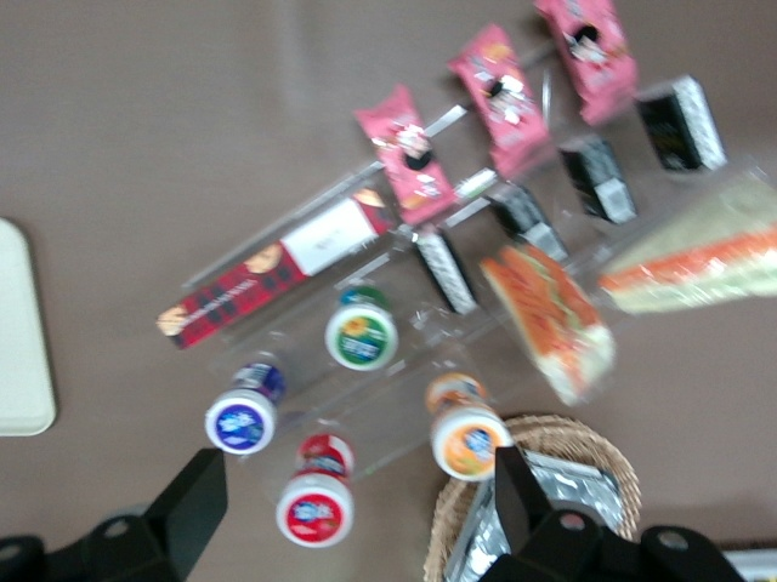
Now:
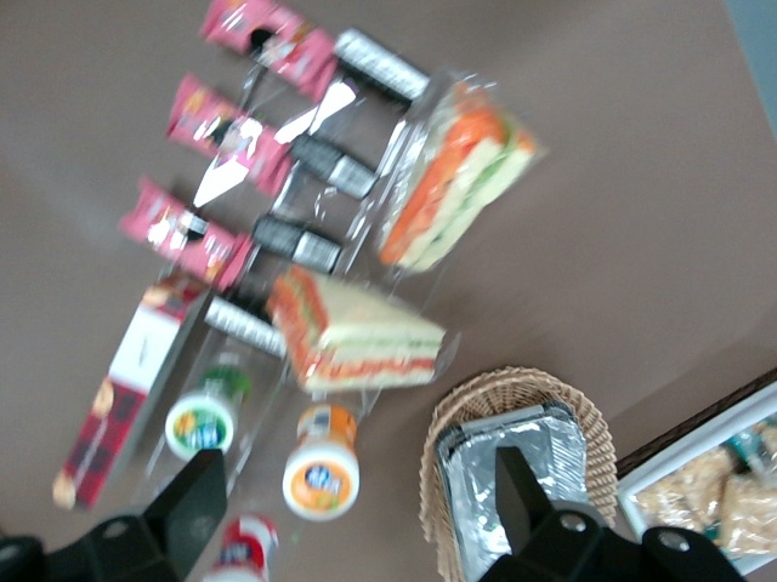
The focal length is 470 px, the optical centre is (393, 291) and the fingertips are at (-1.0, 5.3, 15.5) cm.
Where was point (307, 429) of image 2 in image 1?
[464, 394]
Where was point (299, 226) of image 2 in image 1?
[541, 212]
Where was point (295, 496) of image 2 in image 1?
[446, 447]
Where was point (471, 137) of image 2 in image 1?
out of view
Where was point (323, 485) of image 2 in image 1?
[477, 450]
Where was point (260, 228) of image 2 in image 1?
[516, 195]
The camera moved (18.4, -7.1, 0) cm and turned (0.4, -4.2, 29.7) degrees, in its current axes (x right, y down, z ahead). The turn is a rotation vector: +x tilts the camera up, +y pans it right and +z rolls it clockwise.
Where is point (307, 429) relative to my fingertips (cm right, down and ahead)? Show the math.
Match in image 1: (464, 394)
Lens distortion: small
Corrected for the turn = (464, 394) rotated by (-0.4, 4.2, -29.7) degrees = (542, 341)
Parallax in x = 542 - 307 = 235 px
Pixels from centre = 542 - 393 = 149 px
Depth = (focal length · move right - pixels from centre · move ahead) / parallax = (470 · 18.4 - 149 · 0) / 235 = (8648 - 0) / 235 = 8648 / 235 = 36.8 cm
Right of the camera = (x - centre x) · depth / focal length = (307 - 393) · 36.8 / 470 = -6.7 cm
Down from the camera = (y - centre y) · depth / focal length = (429 - 291) · 36.8 / 470 = 10.8 cm
Offset = (right, down, depth) - fingertips = (-6.7, 10.8, 36.8) - (-1.0, 5.3, 15.5) = (-5.7, 5.5, 21.3) cm
Would closing now pinch that exact spot? no
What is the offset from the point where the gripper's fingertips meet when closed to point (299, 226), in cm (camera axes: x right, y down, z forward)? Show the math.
Match in image 1: (541, 212)
Lens distortion: small
Corrected for the turn = (541, 212) rotated by (-0.4, 4.2, -29.7) degrees = (518, 140)
Parallax in x = 518 - 299 = 219 px
Pixels from centre = 518 - 393 = 125 px
Depth = (focal length · move right - pixels from centre · move ahead) / parallax = (470 · 18.4 - 125 · 0) / 219 = (8648 - 0) / 219 = 8648 / 219 = 39.5 cm
Right of the camera = (x - centre x) · depth / focal length = (299 - 393) · 39.5 / 470 = -7.9 cm
Down from the camera = (y - centre y) · depth / focal length = (226 - 291) · 39.5 / 470 = -5.5 cm
Offset = (right, down, depth) - fingertips = (-7.9, -5.5, 39.5) - (-1.0, 5.3, 15.5) = (-6.9, -10.8, 24.0) cm
Would closing now pinch that exact spot? no
